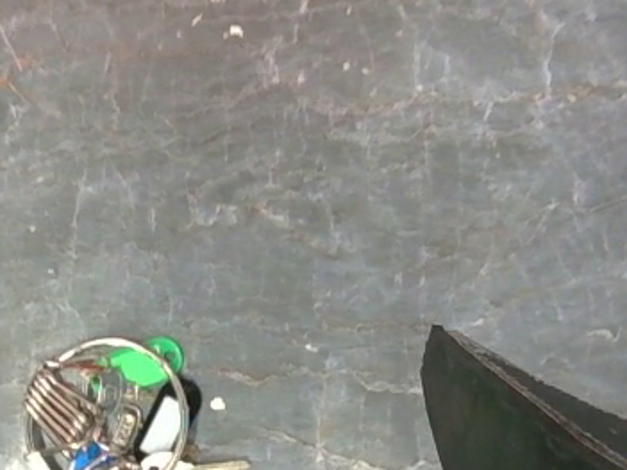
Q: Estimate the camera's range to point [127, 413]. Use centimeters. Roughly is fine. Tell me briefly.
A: About 38 cm from the camera.
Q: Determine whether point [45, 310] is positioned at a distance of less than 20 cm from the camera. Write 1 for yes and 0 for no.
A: 0
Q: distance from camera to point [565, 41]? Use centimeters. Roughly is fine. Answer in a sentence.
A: Point [565, 41] sits about 44 cm away.
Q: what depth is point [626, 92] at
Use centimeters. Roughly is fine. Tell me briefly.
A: Approximately 43 cm.
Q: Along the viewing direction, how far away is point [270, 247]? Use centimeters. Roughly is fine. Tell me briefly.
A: 41 cm from the camera.
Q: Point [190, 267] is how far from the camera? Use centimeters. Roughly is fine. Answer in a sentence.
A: The camera is 40 cm from point [190, 267].
